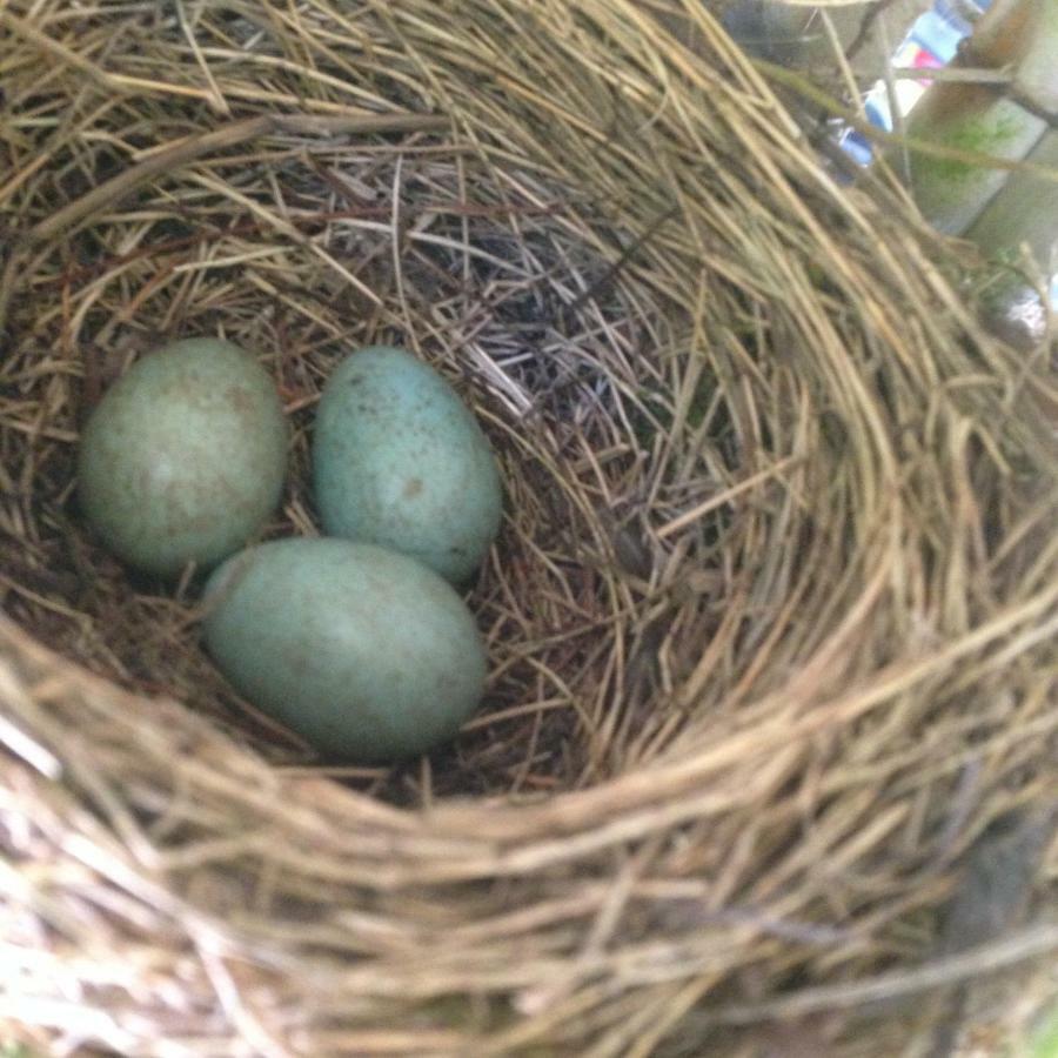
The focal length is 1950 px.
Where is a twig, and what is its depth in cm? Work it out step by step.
Position in the image: (221, 142)
Endpoints: (27, 234), (443, 118)
Apparent size = sqrt((443 - 27)^2 + (234 - 118)^2) = 432 px
Real size ≈ 4.6 cm
Distance = focal length * real size / apparent size = 1950 * 4.6 / 432 = 20.8 cm
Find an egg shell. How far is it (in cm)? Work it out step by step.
Position in the image: (347, 647)
Endpoints: (206, 588), (479, 701)
Apparent size = sqrt((479 - 206)^2 + (701 - 588)^2) = 295 px
Real size ≈ 2.8 cm
Distance = focal length * real size / apparent size = 1950 * 2.8 / 295 = 18.5 cm
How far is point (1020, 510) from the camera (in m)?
0.17
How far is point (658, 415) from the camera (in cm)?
20.8
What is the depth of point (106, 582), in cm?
19.7
